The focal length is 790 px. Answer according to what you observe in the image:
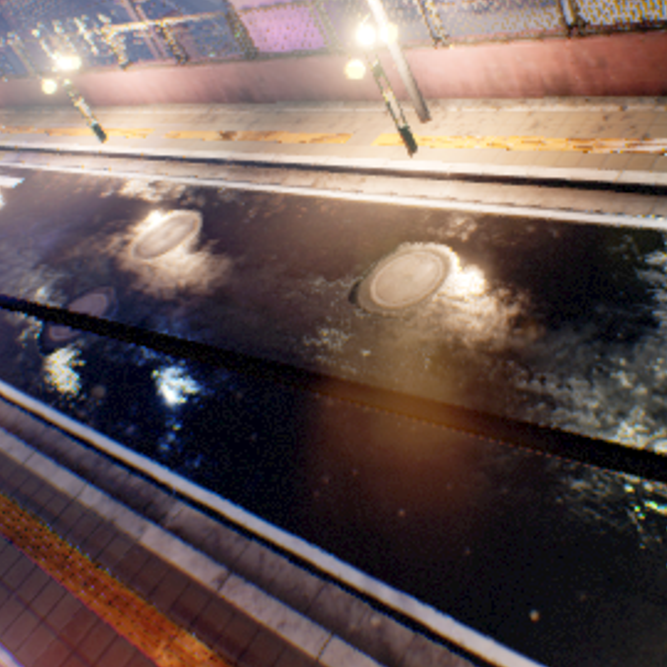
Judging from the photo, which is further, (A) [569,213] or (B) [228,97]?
(B) [228,97]

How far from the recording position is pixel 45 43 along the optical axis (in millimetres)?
43792

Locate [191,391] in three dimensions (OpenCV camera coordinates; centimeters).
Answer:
(-183, 66, 1096)

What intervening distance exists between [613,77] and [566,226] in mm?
2755

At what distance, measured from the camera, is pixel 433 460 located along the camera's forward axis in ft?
27.5

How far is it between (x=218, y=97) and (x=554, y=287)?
11125 millimetres

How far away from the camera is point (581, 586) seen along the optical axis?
22.4 ft

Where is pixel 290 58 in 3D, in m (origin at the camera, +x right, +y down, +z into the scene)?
(-0.86, -5.48, 15.04)

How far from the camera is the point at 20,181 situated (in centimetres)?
2039

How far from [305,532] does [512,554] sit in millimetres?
2182

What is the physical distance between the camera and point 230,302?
476 inches

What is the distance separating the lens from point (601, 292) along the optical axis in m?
8.91

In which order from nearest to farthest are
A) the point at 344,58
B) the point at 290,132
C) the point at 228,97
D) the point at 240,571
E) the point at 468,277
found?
the point at 240,571 < the point at 468,277 < the point at 344,58 < the point at 290,132 < the point at 228,97

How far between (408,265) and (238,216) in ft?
14.2

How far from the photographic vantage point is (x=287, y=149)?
48.1ft

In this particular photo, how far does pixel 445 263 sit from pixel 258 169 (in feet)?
19.1

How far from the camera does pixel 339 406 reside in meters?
9.52

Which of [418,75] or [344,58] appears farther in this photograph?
[344,58]

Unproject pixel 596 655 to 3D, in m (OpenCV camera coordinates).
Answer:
(2.00, 2.33, 6.44)

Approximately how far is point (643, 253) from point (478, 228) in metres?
2.42

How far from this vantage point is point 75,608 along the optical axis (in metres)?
8.87

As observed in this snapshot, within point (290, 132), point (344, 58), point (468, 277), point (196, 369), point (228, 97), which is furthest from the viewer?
point (228, 97)

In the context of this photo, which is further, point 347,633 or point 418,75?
point 418,75
